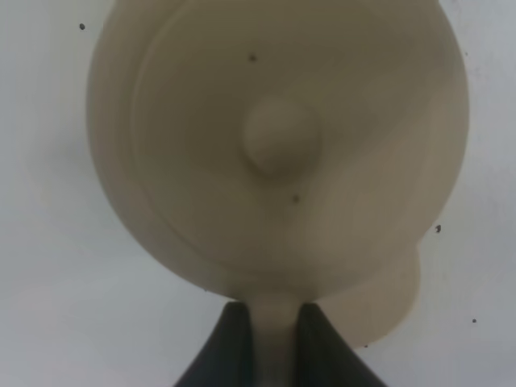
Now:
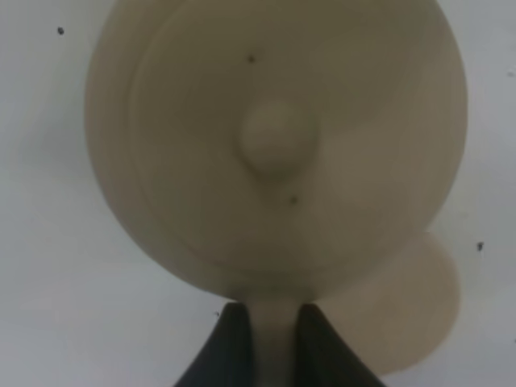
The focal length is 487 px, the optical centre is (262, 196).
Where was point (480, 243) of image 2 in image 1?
[438, 226]
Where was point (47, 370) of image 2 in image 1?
[38, 341]
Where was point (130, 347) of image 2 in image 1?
[117, 320]
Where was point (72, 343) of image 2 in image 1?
[63, 314]
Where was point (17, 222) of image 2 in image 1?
[22, 193]
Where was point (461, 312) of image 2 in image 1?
[421, 290]
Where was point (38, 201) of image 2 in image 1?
[43, 172]
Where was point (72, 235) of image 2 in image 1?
[72, 207]
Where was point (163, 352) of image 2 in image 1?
[148, 325]
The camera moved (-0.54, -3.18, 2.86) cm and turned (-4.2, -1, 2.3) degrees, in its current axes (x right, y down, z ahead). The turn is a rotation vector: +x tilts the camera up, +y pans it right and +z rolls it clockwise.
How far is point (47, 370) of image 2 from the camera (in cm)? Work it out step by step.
Same point in image 1: (38, 341)
Lens distortion: small
Without the rotation = (38, 341) rotated by (4.2, 1, -2.3) degrees = (58, 310)
Shift in y = 310 - 370 = -60 px
Pixels from centre = 310 - 196 = 114 px
Depth = (focal length * move down - pixels from centre * move ahead) / shift = (487 * (-3.18) - 114 * 2.86) / (-60) = (-1548.66 - 326.04) / (-60) = -1874.7 / (-60) = 31.2 cm
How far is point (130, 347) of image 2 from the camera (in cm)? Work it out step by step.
Same point in image 1: (117, 320)
Lens distortion: small
Without the rotation = (117, 320) rotated by (4.2, 1, -2.3) degrees = (133, 288)
Shift in y = 288 - 347 = -59 px
Pixels from centre = 288 - 196 = 92 px
Depth = (focal length * move down - pixels from centre * move ahead) / shift = (487 * (-3.18) - 92 * 2.86) / (-59) = (-1548.66 - 263.12) / (-59) = -1811.78 / (-59) = 30.7 cm
